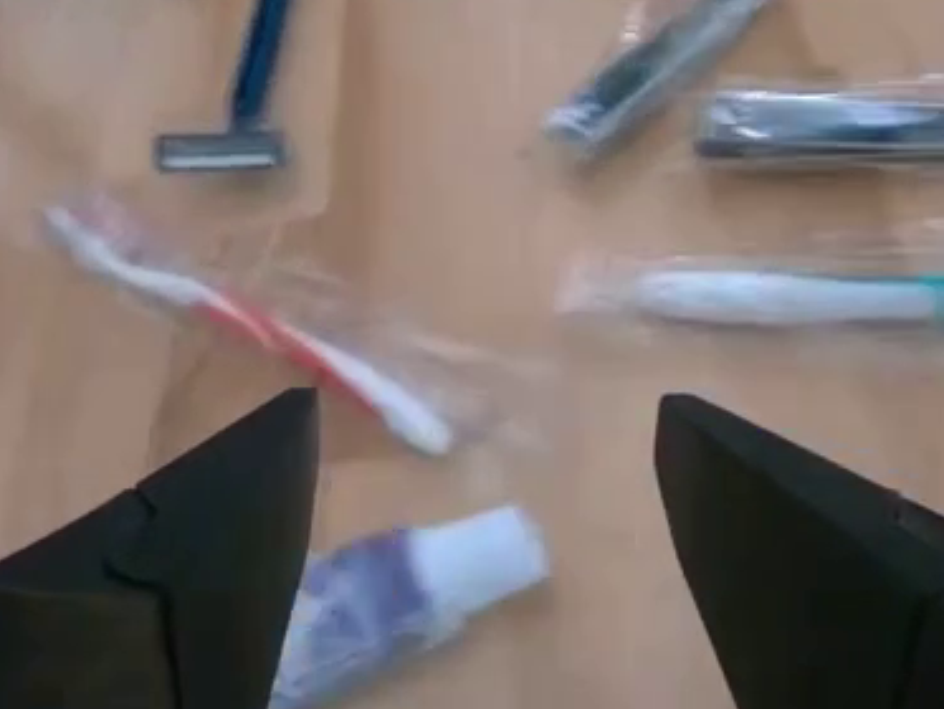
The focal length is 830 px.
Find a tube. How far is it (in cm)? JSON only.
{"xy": [383, 581], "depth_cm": 15.6}
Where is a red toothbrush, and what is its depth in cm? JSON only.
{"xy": [246, 327], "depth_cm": 21.9}
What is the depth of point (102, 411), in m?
0.224
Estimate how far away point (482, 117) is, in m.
0.241
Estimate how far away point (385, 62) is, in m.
0.269
